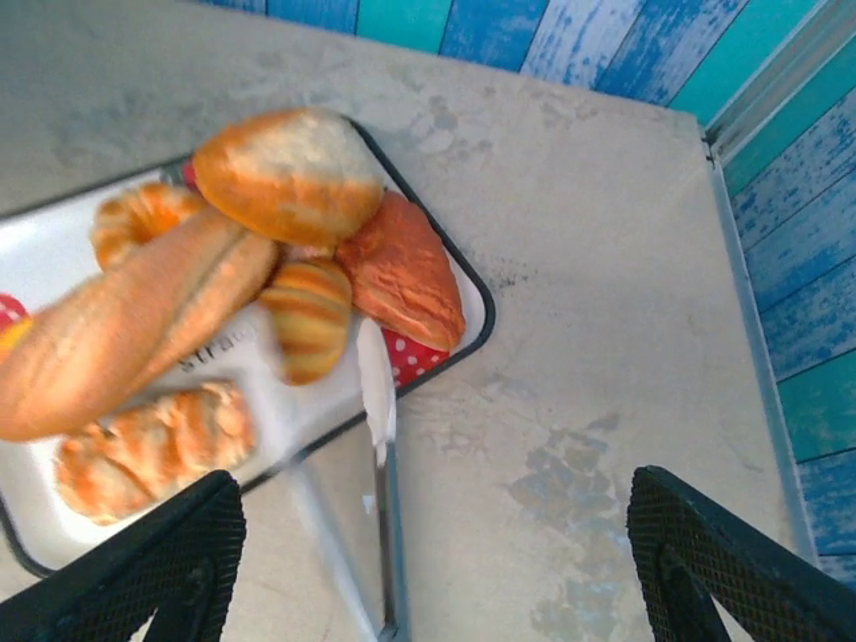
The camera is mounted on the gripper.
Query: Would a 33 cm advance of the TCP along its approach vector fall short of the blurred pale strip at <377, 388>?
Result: no
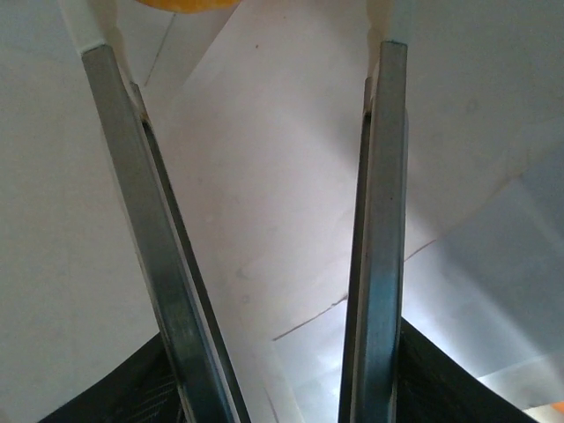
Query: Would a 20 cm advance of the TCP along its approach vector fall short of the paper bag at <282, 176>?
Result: no
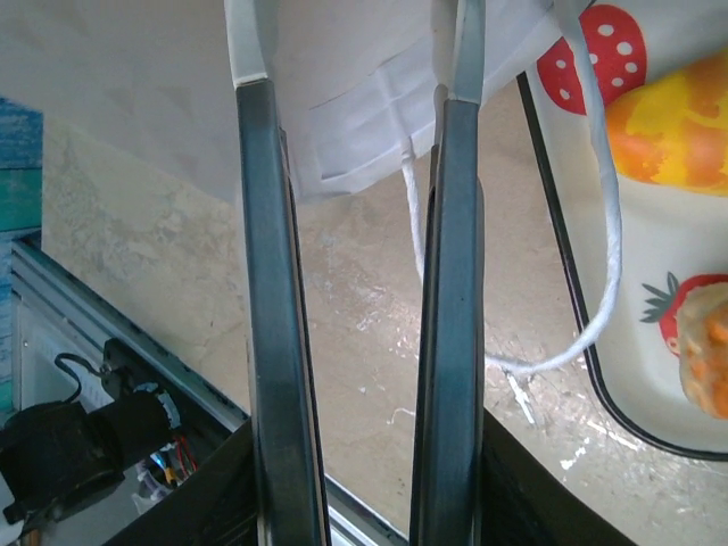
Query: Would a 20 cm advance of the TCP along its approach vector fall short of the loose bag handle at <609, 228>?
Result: no
